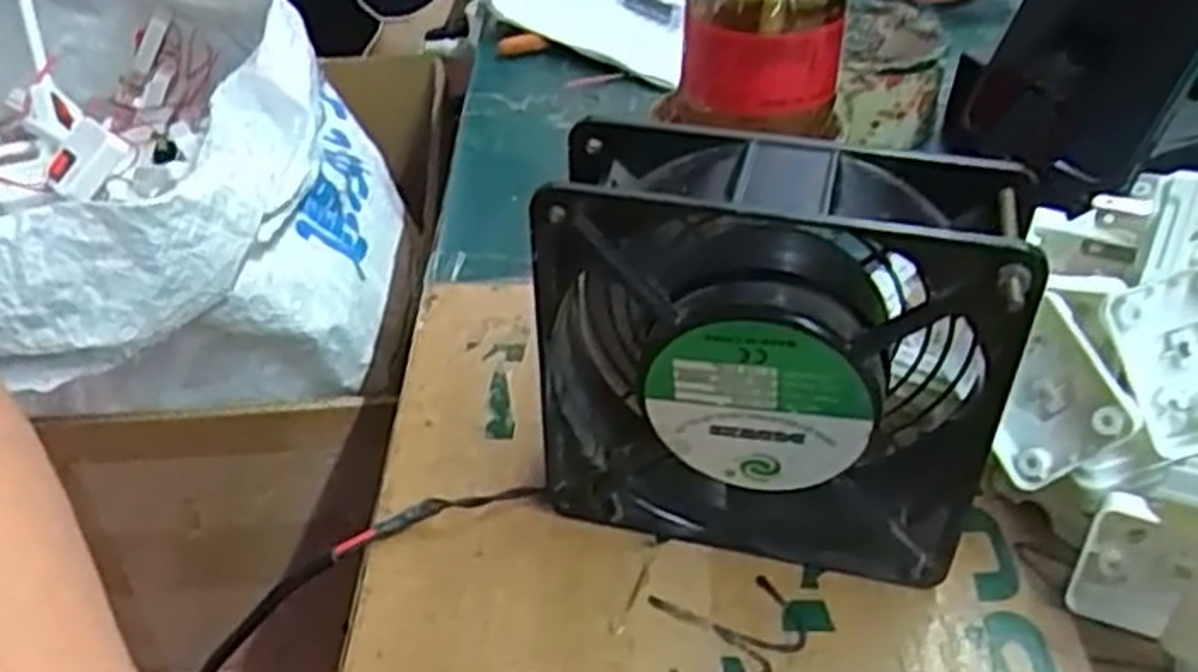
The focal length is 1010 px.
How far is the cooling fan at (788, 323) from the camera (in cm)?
28.4
